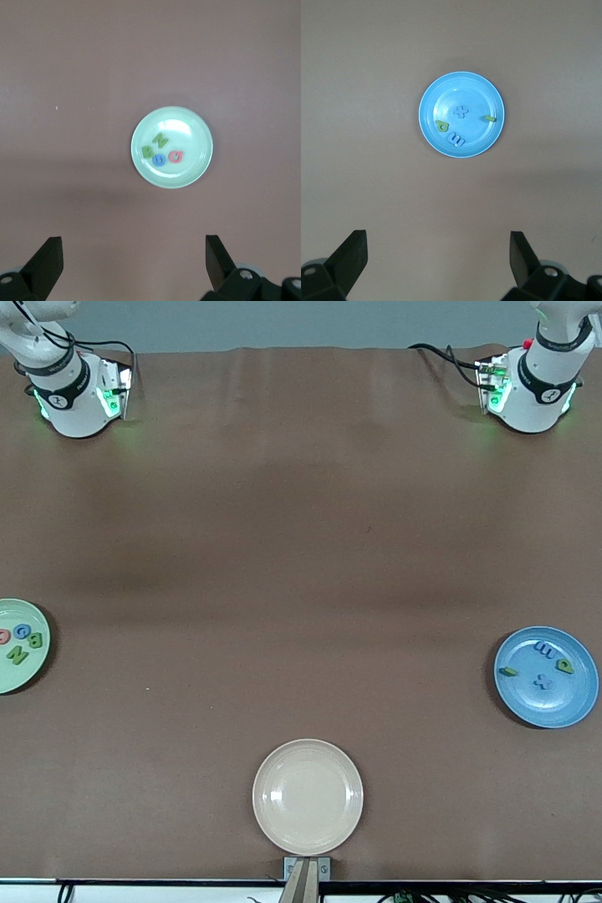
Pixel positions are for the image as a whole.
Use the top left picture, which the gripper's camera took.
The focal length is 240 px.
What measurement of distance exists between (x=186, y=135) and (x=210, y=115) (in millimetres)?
79

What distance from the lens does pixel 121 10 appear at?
586 millimetres

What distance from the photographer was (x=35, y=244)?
0.651m

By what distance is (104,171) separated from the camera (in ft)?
2.051

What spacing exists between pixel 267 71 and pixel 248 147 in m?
0.189

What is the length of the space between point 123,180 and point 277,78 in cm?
45.7

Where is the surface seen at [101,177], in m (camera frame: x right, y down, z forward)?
(-0.127, 0.070, 0.627)

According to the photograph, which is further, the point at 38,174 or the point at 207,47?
the point at 38,174

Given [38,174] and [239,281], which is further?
[38,174]

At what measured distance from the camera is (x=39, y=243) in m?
0.650

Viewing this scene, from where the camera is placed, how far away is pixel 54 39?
1.964 ft

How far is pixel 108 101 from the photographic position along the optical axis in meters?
0.608

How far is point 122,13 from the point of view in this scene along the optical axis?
587 mm

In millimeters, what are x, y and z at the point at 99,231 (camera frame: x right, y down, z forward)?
(-134, 213, 640)

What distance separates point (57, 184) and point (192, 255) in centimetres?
39.8

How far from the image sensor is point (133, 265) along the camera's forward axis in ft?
2.119

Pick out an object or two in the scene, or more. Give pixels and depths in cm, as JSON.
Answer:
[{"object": "green plate", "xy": [172, 147], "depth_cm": 60.8}]

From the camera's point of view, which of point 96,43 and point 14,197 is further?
point 14,197
